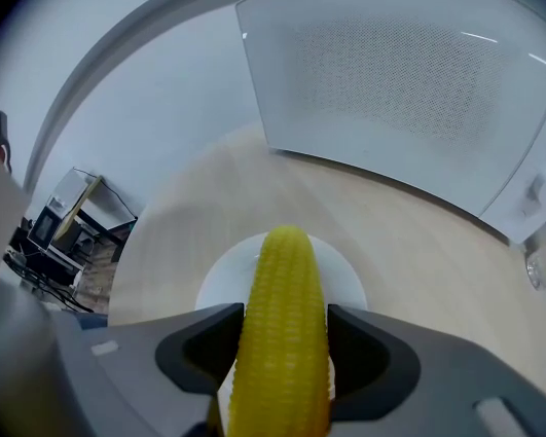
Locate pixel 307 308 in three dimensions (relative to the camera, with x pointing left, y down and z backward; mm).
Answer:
(-18, 48, -72)

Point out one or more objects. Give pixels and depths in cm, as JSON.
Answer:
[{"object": "cob", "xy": [279, 355], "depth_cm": 5.6}, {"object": "table", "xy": [420, 250], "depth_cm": 12.4}, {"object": "plate", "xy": [344, 272], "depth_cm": 12.4}]

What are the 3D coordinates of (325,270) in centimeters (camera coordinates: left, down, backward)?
(-4.8, 4.8, -13.1)

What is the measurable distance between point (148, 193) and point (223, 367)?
38.48 inches

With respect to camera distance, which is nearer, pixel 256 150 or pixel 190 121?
pixel 256 150

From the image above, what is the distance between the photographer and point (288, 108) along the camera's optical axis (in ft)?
0.669

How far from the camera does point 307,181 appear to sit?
227mm

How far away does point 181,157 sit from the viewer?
71.6 cm

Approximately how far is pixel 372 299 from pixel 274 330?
0.102m

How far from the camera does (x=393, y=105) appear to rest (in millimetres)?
117

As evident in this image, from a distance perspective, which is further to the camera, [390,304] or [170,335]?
[390,304]

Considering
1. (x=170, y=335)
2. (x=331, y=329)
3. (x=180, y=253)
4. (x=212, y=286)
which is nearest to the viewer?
(x=170, y=335)

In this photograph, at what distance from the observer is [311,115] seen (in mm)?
191

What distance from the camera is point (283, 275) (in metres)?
0.085

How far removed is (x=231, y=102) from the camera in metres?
0.679

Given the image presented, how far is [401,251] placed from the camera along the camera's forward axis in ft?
0.426

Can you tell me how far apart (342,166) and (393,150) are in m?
0.091

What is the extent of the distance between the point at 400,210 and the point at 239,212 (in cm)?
21.6
